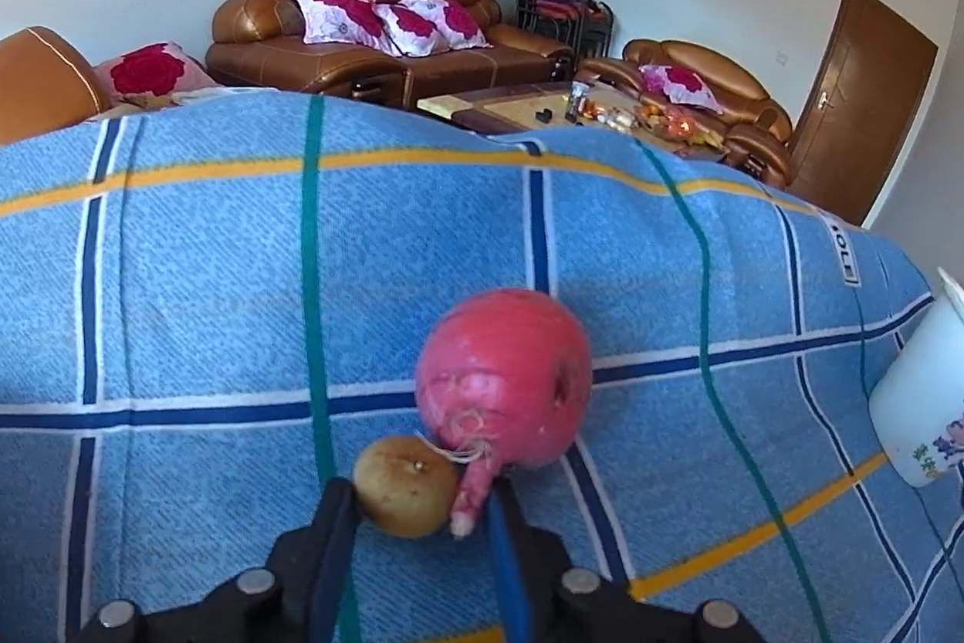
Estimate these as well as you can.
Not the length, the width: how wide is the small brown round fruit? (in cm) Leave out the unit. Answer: 2.7
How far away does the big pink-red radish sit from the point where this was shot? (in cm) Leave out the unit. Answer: 11.4
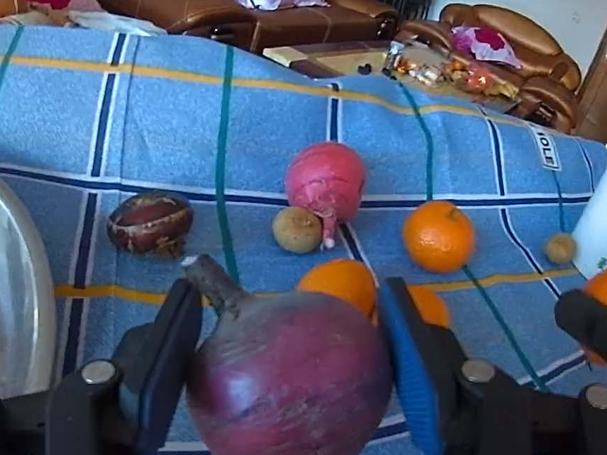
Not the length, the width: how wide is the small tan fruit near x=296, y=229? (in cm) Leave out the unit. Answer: 2.9
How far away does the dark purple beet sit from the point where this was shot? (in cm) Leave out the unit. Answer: 8.2
